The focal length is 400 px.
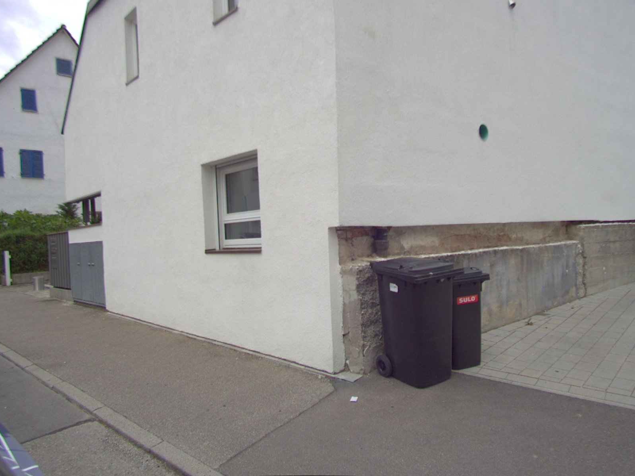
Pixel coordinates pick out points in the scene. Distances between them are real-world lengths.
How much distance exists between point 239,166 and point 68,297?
21.7 feet

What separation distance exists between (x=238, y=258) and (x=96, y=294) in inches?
183

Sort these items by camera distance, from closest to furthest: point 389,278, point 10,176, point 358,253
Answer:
point 389,278
point 358,253
point 10,176

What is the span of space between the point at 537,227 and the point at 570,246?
56 centimetres

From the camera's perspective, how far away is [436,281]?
3239 mm

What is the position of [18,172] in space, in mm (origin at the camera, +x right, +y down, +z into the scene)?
(-13878, -2952, 18152)

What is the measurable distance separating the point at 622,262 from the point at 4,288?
55.1ft

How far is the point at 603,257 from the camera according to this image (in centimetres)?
651

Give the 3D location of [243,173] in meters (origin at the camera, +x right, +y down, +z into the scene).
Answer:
(-1.08, -0.92, 5.78)

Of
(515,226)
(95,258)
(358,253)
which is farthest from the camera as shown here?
(95,258)

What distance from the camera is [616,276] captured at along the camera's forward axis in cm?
677

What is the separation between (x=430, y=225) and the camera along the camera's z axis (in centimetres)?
458

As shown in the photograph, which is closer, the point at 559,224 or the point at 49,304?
the point at 559,224

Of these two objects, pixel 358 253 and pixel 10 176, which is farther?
pixel 10 176

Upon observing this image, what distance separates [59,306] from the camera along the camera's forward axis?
27.7 feet

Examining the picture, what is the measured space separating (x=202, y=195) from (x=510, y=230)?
4186mm

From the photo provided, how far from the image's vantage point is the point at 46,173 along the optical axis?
1886 centimetres

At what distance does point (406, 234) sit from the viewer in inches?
172

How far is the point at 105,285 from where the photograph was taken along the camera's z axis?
7.31m

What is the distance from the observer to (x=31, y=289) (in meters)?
12.1

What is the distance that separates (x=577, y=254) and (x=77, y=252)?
30.6ft

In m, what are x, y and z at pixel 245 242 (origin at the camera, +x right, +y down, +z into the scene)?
(-0.92, 0.05, 5.00)

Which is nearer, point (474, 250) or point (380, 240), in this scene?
point (380, 240)
